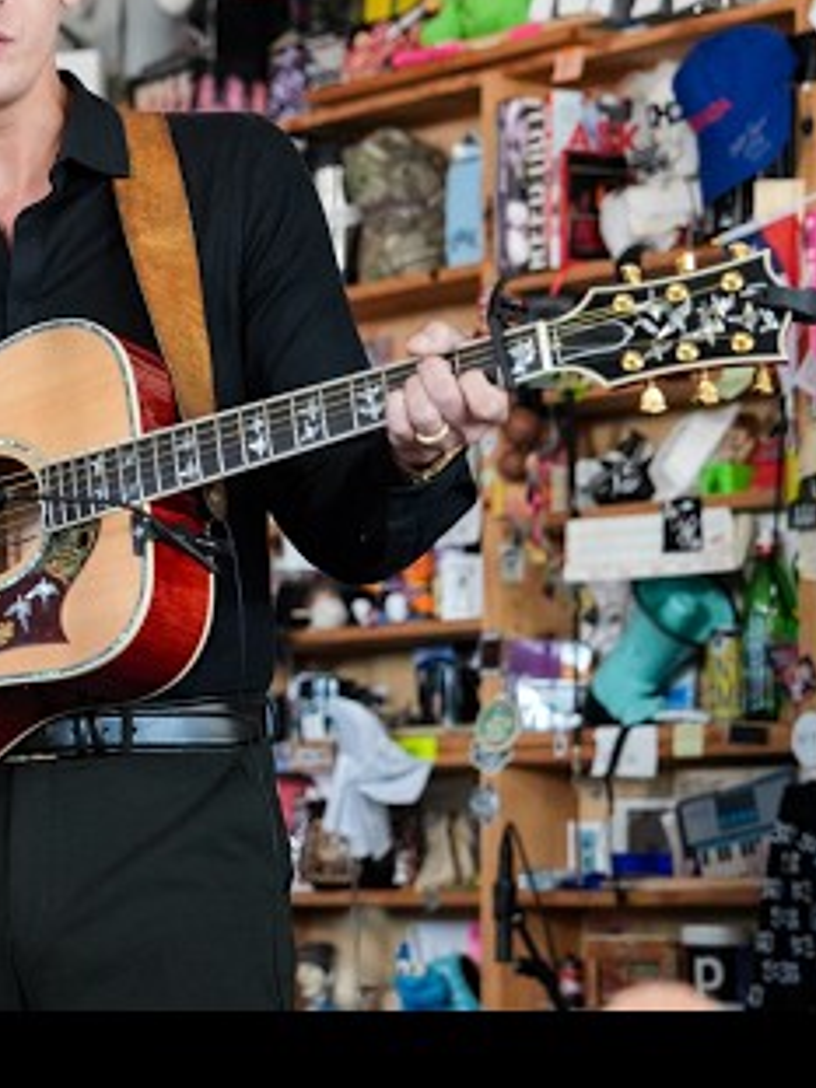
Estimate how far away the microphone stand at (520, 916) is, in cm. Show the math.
Endpoints: (503, 826), (567, 1010)
Real size: about 34.4 cm
Apparent size = sqrt((567 - 503)^2 + (1010 - 826)^2) = 195 px
Focal length: about 3040 px
Depth = focal length * real size / apparent size = 3040 * 34.4 / 195 = 536.3 cm
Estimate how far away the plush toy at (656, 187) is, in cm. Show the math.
Endpoints: (651, 98), (651, 251)
Real size: about 26.9 cm
Apparent size = 251 - 98 = 153 px
Depth = focal length * real size / apparent size = 3040 * 26.9 / 153 = 534.5 cm
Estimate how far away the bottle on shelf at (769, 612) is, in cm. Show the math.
Endpoints: (771, 527), (770, 721)
Real size: about 32.6 cm
Apparent size = sqrt((771 - 770)^2 + (721 - 527)^2) = 194 px
Depth = focal length * real size / apparent size = 3040 * 32.6 / 194 = 510.8 cm
